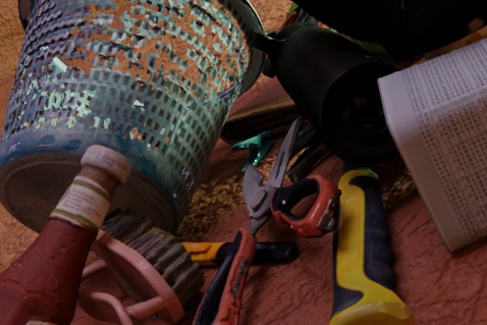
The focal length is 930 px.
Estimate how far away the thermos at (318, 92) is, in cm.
69.8
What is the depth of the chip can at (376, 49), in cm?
96.2
